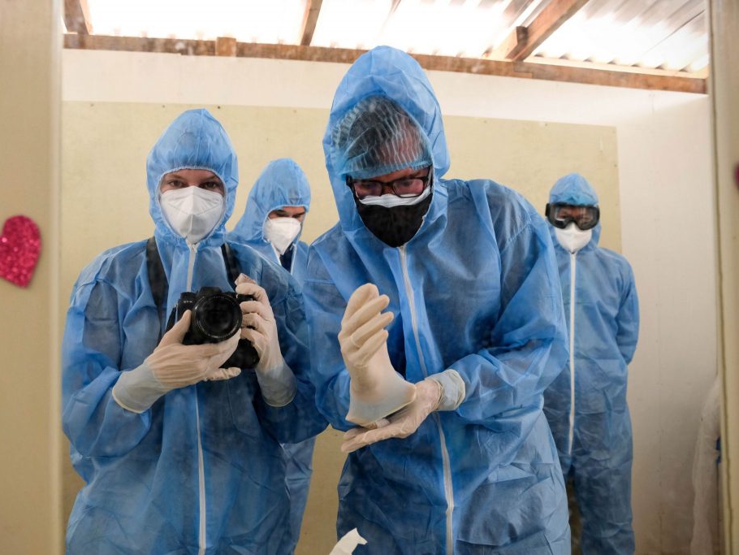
Does the camera see the dslr camera at (215, 322) at a greater distance than the point at (698, 54)? (Y/N) N
Camera distance of the eyeglasses at (395, 185)? Measure in m. That's 1.24 m.
How far from the camera would you say the white n95 mask at (192, 211) is? Measure in m. Maybe 1.31 m.
From where this photo was taken, how far away is the latex glove at (370, 359)? Measure in m. The depth is 1.14 m.
Which is nearer to us in this shot, the point at (594, 333) or the point at (427, 466)? The nearer one is the point at (427, 466).
distance camera the black face mask at (394, 219)
Measure in m. Roughly 1.25 m from the viewpoint.
Is the point at (431, 343) in excess of 2 m from the lens? (Y/N) N
